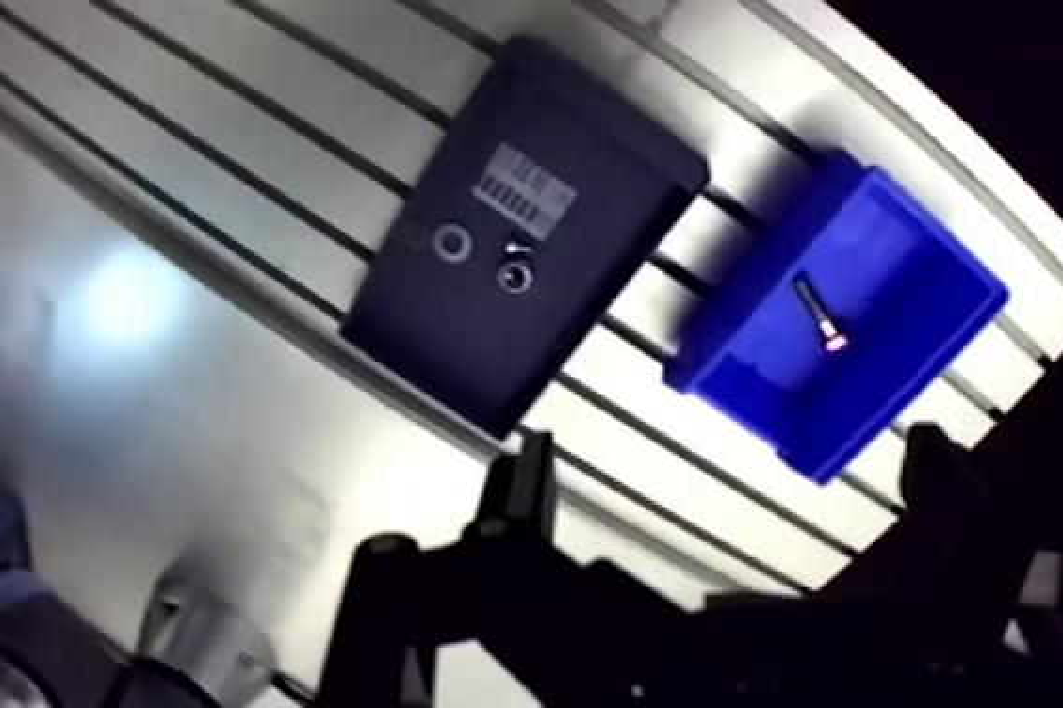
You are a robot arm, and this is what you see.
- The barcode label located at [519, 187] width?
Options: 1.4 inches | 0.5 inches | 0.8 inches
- 1.4 inches
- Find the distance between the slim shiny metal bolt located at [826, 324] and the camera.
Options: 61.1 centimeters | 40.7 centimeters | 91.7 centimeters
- 40.7 centimeters
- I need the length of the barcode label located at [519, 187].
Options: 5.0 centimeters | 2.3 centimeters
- 5.0 centimeters
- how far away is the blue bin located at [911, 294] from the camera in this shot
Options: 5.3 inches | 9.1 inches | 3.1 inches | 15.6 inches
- 15.6 inches
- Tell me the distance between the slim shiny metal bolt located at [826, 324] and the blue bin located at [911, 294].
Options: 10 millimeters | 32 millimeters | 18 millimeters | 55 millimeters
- 55 millimeters
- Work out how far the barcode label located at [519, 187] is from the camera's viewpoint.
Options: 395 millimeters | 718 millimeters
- 395 millimeters
